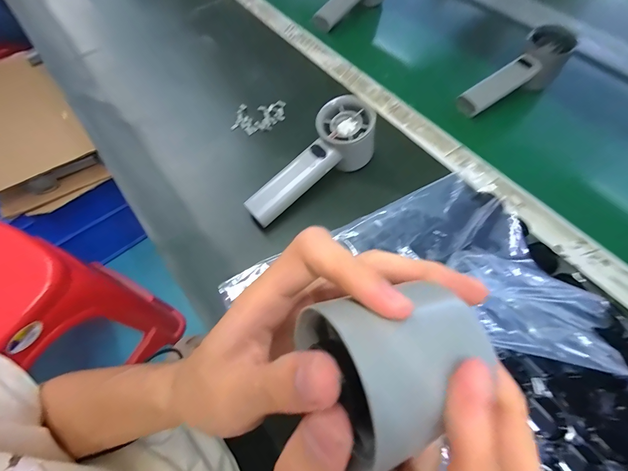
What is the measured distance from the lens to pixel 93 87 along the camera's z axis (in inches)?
16.62

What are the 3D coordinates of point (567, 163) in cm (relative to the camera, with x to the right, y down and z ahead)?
(36.0, -10.2, 43.7)

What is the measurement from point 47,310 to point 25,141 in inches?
34.51

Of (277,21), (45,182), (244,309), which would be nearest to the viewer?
(244,309)

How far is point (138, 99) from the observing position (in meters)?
0.402

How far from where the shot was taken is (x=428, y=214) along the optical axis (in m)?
0.304

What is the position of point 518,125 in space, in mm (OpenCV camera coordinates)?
(306, -164, 460)

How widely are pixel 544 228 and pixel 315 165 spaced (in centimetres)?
24.0

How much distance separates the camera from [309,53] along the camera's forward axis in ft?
1.484

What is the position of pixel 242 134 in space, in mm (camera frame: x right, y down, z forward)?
(-89, -126, 383)

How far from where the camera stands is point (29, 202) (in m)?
0.763

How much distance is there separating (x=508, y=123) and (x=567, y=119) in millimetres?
69

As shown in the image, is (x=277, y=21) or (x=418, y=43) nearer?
(x=277, y=21)

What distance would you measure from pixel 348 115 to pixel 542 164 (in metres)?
0.333

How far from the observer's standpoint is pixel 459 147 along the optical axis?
363mm

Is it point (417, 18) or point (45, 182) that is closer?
point (45, 182)

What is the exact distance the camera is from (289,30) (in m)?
0.479

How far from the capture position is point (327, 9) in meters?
0.468

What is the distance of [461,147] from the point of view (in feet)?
1.192

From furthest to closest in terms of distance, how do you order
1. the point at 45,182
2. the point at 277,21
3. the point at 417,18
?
the point at 417,18, the point at 45,182, the point at 277,21

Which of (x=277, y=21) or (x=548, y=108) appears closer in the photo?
(x=548, y=108)

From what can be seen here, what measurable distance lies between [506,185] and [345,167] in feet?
0.584

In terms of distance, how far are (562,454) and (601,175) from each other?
37.4 cm
